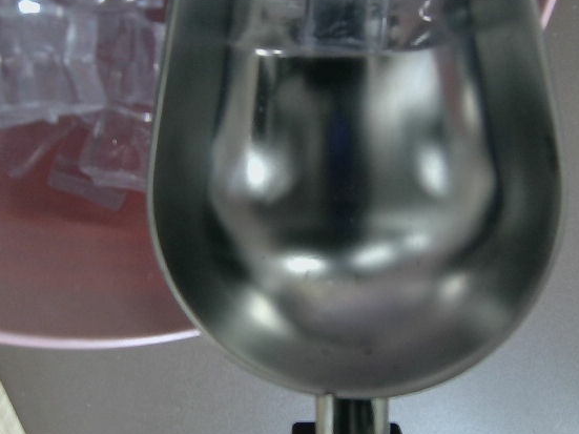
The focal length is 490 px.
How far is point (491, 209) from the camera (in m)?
0.127
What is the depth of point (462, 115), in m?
0.133
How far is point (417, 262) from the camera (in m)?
0.128
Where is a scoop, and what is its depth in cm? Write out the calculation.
Position in the image: (355, 248)
Endpoints: (150, 186), (560, 186)
Apparent size = 560 − 150 = 410 px
Physical size ≈ 9.9 cm
Distance from the camera = focal length × physical size / apparent size = 490 × 9.9 / 410 = 11.8 cm
